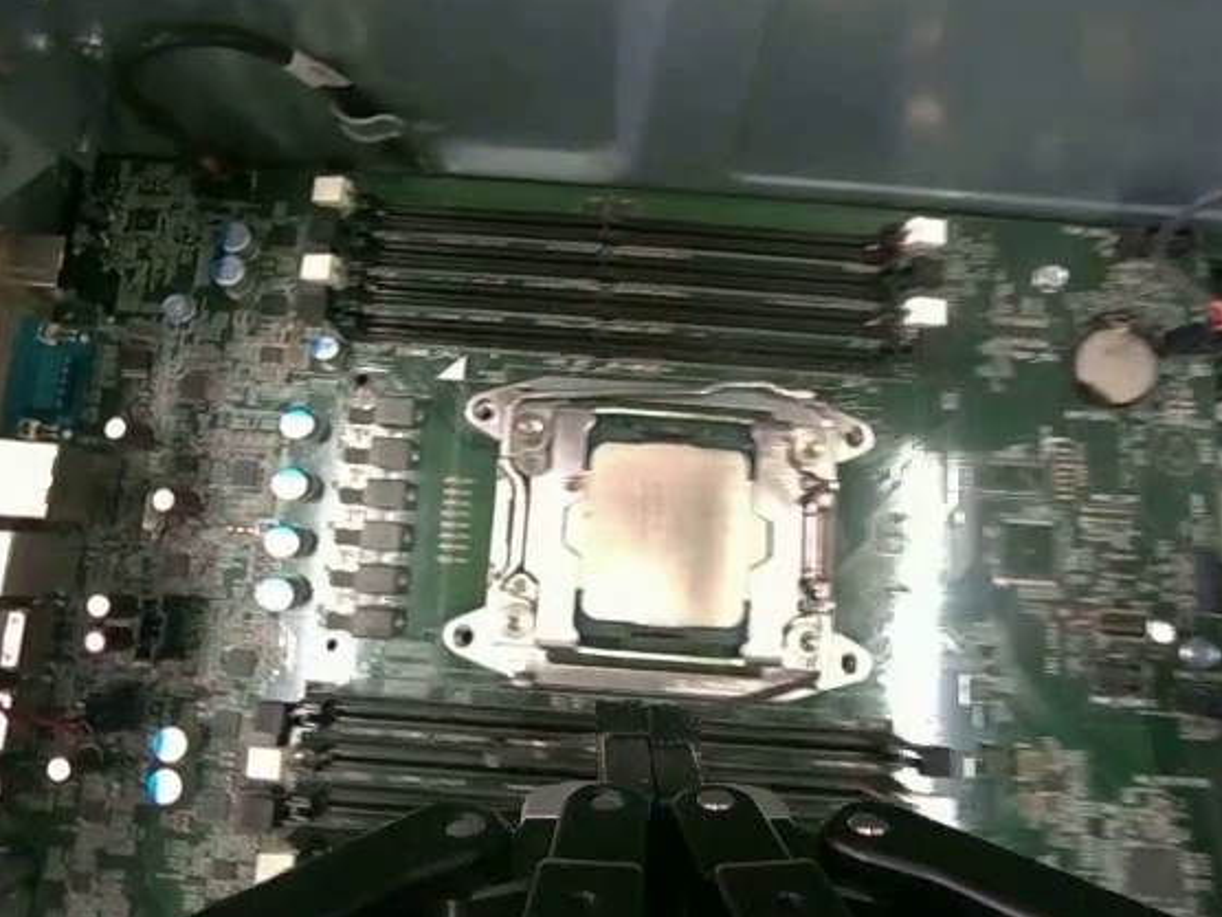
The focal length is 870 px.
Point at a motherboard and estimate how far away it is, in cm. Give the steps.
Pixel: (491, 458)
Opposite edges: (84, 543), (1214, 540)
Span in pixels = √((1214 - 84)² + (543 - 540)²) = 1130 px
Real span ≈ 29.0 cm
Distance from the camera = focal length · real span / span in pixels = 870 · 29.0 / 1130 = 22.3 cm
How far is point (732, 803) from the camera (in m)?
0.116
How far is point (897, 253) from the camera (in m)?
0.225
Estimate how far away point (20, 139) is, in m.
0.176
